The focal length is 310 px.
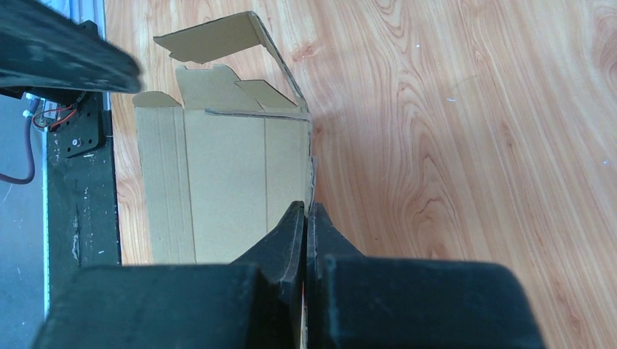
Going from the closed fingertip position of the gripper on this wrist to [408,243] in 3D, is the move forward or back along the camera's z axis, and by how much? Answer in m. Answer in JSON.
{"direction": "forward", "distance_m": 0.133}

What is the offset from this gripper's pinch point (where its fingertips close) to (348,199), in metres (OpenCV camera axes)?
(0.048, 0.008, 0.157)

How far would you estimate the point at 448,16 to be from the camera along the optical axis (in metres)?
0.30

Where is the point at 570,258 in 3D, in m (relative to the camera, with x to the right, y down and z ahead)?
(0.208, 0.067, 0.242)

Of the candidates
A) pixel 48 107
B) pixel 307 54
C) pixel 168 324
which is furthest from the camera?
pixel 48 107

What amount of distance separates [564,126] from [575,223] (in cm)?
7.9

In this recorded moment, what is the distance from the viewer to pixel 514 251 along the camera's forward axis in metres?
0.26

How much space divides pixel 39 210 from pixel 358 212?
44.8 cm

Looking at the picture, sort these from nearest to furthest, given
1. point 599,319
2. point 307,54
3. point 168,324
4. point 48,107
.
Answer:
point 168,324 → point 599,319 → point 307,54 → point 48,107

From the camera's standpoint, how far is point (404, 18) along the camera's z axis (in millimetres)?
314

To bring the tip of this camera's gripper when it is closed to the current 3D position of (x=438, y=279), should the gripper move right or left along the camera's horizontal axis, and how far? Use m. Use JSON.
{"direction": "right", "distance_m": 0.020}

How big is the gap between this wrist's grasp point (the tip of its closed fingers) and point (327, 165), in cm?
17.3

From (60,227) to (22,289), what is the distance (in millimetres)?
104

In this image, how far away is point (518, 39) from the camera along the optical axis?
277mm

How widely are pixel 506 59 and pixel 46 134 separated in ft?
1.94

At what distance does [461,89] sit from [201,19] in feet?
1.06

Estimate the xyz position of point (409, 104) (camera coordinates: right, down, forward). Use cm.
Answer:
(10.0, -6.6, 30.0)

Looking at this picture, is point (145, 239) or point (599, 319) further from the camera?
point (145, 239)

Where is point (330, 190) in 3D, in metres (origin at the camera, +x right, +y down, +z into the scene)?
(0.025, 0.017, 0.313)

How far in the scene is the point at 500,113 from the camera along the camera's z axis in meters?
0.27

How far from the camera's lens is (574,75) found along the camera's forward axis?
25.9 cm

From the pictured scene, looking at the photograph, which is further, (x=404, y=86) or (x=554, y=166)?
(x=404, y=86)

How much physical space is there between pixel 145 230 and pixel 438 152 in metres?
0.34

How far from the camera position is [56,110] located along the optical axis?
449 millimetres

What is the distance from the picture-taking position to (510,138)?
0.27 m

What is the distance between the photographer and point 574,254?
0.794ft

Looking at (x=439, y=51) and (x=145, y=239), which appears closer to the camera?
(x=439, y=51)
